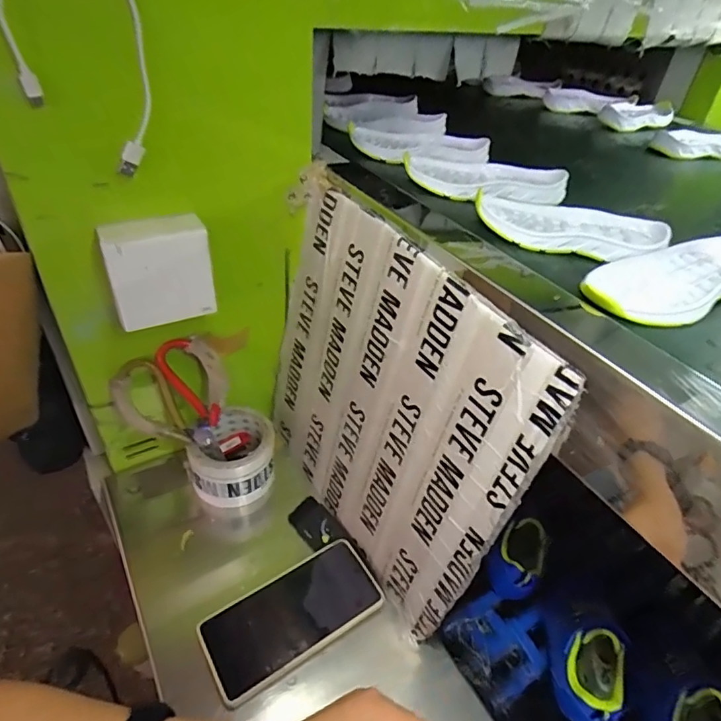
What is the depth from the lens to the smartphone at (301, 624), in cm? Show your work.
Edge pixels: (210, 671), (369, 570)
Actual size across the view ~ 18.0 cm
Size in the image = sqrt((369 - 210)**2 + (671 - 570)**2) = 188 px
Focal length ~ 490 px
Depth = focal length * actual size / size in the image = 490 * 18.0 / 188 = 46.9 cm
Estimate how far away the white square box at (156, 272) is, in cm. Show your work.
Edge pixels: (148, 218), (169, 324)
Actual size across the view ~ 9.7 cm
Size in the image = sqrt((169 - 148)**2 + (324 - 218)**2) = 108 px
Depth = focal length * actual size / size in the image = 490 * 9.7 / 108 = 44.0 cm
